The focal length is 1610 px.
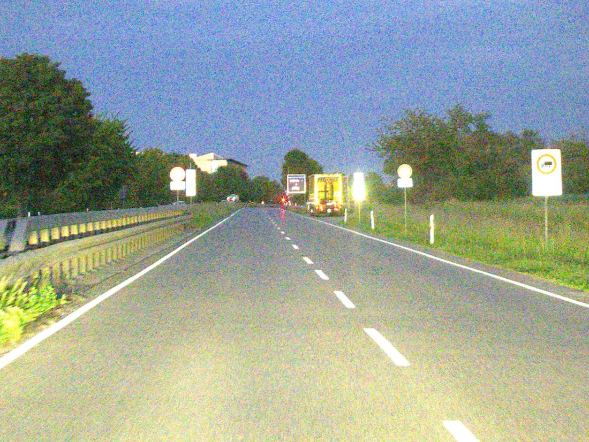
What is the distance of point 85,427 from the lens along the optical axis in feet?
33.6

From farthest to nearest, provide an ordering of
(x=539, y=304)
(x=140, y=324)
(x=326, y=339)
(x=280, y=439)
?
(x=539, y=304), (x=140, y=324), (x=326, y=339), (x=280, y=439)

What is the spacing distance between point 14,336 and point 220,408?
4.83m

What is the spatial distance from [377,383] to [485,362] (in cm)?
219

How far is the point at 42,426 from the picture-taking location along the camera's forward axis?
10225 mm

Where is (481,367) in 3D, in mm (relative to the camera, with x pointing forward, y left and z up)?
(14131, -1646, -1277)

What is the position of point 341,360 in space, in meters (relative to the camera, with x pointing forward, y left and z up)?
(14.63, -0.42, -1.25)

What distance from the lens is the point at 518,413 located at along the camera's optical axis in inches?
443

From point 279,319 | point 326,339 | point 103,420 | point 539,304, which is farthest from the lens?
point 539,304

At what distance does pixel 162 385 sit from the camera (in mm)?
12482

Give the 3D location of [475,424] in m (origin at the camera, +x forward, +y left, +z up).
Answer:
(10.68, -1.20, -1.34)

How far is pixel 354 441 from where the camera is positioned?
983cm

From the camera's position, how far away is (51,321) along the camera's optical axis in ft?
59.5

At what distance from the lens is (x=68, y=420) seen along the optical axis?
34.8 feet

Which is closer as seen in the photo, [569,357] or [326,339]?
[569,357]

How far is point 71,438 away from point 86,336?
6911mm

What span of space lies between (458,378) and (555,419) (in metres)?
2.29

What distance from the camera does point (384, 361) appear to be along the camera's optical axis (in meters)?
14.5

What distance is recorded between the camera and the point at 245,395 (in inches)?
472

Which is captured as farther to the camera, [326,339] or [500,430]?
[326,339]

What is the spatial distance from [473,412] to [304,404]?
1219 millimetres

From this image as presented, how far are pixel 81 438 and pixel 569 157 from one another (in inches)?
1408

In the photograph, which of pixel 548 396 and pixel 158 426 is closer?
pixel 158 426
